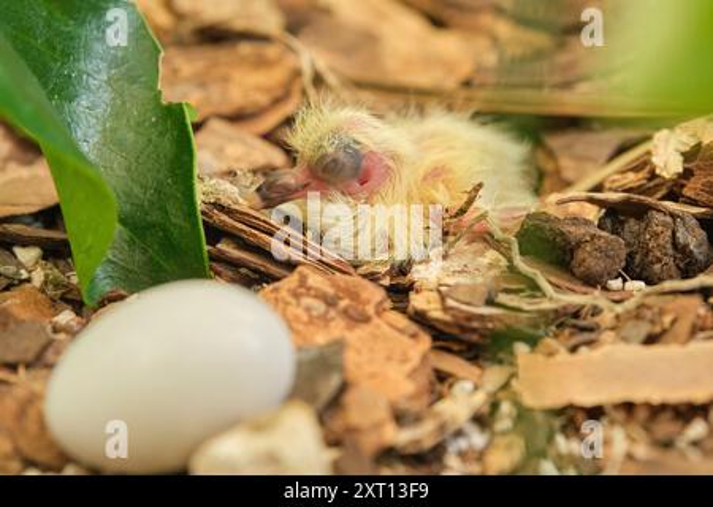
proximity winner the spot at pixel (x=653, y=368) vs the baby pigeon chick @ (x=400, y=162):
The spot at pixel (x=653, y=368).
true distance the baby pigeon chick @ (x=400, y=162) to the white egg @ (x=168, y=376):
9.0cm.
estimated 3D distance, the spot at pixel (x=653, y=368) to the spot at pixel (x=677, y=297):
2.4cm.
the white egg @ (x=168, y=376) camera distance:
23.7cm.
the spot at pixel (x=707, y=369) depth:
25.3cm.
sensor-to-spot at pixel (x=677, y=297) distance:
27.2cm.
